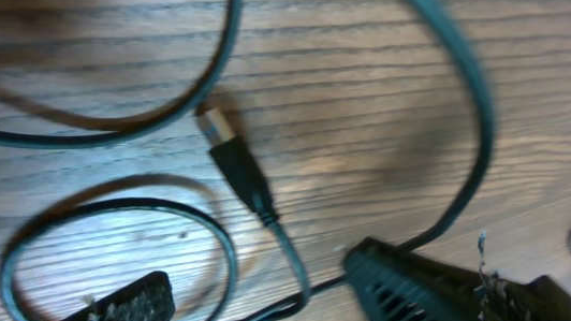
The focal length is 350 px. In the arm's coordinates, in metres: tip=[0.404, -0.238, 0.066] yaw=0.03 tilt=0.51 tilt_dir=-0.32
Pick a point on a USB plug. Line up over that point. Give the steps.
USB plug: at (230, 154)
Spot straight below the gripper: (255, 166)
Gap right in the image: about -0.010 m
Gap up in the image: about 0.008 m
Image right, in the arm's axes = (cos(yaw), sin(yaw)) = (cos(0.03), sin(0.03)) = (1.000, 0.030)
Image up, in the arm's axes = (-sin(yaw), cos(yaw)) = (-0.030, 1.000)
Move = gap right * image right + gap up * image up = -0.010 * (1.000, 0.030) + 0.008 * (-0.030, 1.000) = (-0.010, 0.008) m
Goal = tip + move = (0.404, -0.238) + (-0.010, 0.008) = (0.394, -0.230) m
Length of the move = sqrt((-0.010)^2 + 0.008^2) = 0.013 m
Lined up already (within 0.02 m)? 0.013 < 0.02, so yes
